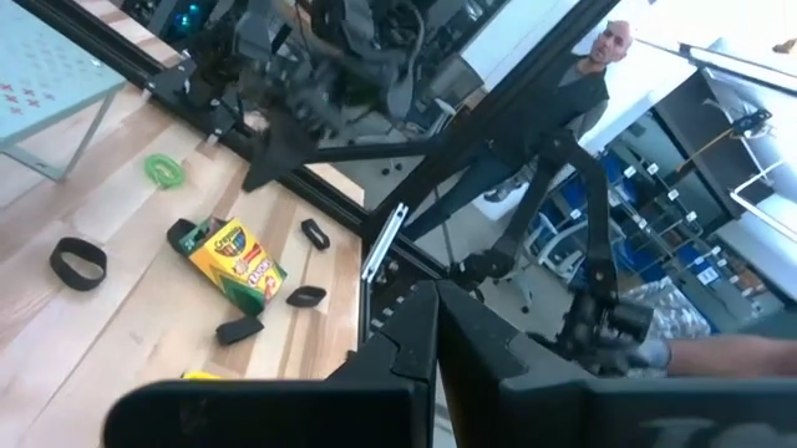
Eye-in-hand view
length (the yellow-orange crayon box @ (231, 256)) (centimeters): 12.0
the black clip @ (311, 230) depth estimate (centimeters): 65.3
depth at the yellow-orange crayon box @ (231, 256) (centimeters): 45.3
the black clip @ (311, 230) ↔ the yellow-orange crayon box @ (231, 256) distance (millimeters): 208
